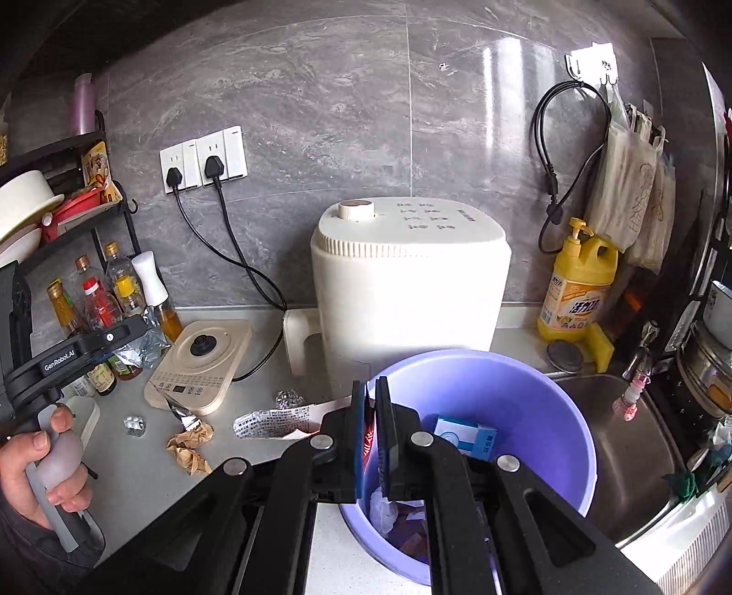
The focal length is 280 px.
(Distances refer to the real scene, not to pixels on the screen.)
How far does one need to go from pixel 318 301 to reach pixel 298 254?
0.214 metres

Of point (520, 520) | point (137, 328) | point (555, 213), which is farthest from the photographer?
point (555, 213)

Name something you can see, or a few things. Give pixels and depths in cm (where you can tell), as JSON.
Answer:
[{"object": "white air fryer", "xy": [407, 293], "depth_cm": 22.9}, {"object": "flat printed wrapper", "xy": [274, 419]}, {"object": "pill blister", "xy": [133, 424]}, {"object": "foil ball", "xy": [287, 398], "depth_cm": 35.6}, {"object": "purple bucket", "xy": [526, 389], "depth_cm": 21.5}, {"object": "steel sink", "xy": [632, 435]}]

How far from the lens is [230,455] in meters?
0.315

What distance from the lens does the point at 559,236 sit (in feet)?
1.329

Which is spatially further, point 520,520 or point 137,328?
point 137,328

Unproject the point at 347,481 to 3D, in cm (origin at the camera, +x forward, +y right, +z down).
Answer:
(6.4, -0.5, 4.4)

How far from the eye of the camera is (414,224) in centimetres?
25.4

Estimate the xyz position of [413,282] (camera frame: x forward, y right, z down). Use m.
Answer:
(0.223, 0.038, -0.025)

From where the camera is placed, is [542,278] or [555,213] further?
[542,278]

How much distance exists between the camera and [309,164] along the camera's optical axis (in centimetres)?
37.8

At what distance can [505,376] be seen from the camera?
22.7 centimetres

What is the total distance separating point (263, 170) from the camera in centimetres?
38.0

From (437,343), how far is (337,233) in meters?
0.135

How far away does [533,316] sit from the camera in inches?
19.60

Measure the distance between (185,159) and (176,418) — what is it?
16.84 inches

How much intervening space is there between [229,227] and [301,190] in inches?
5.59

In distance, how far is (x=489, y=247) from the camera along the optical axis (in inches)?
8.57
